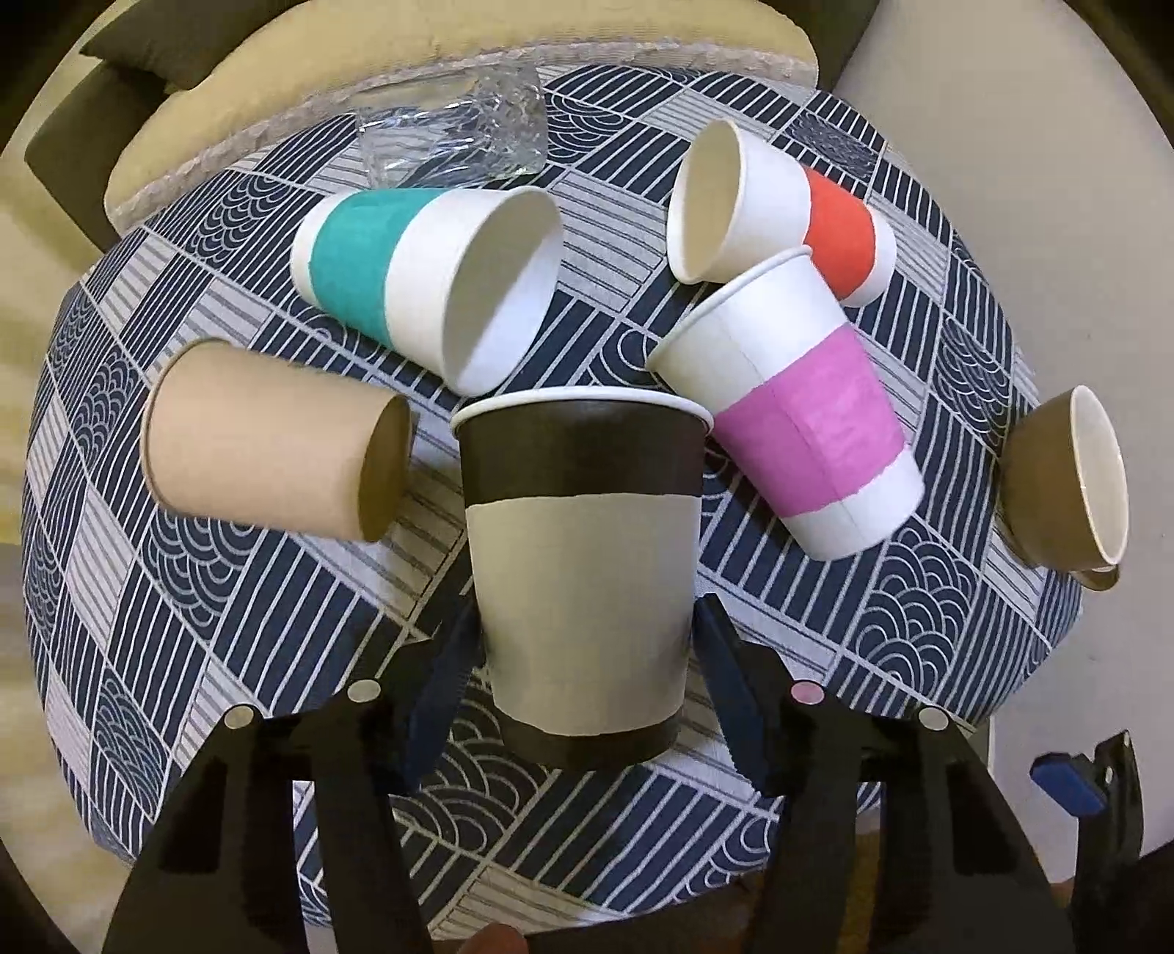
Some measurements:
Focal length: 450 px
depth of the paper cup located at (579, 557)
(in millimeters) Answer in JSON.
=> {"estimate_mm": 94}
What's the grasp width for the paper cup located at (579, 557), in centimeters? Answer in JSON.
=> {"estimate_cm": 5.4}
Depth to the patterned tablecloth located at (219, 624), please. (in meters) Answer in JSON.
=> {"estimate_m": 0.141}
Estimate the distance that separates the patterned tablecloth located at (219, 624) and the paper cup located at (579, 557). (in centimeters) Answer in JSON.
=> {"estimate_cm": 17.1}
